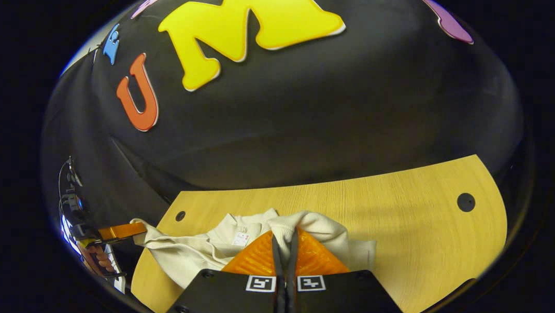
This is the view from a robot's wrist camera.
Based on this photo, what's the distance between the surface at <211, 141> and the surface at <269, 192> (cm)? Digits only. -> 22.3
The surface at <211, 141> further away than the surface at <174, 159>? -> No
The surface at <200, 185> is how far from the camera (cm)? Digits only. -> 58.7
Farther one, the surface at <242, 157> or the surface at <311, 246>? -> surface at <242, 157>
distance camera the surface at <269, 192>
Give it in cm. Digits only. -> 45.8
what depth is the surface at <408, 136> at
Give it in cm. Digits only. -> 26.4
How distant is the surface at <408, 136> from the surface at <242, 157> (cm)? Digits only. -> 39.9
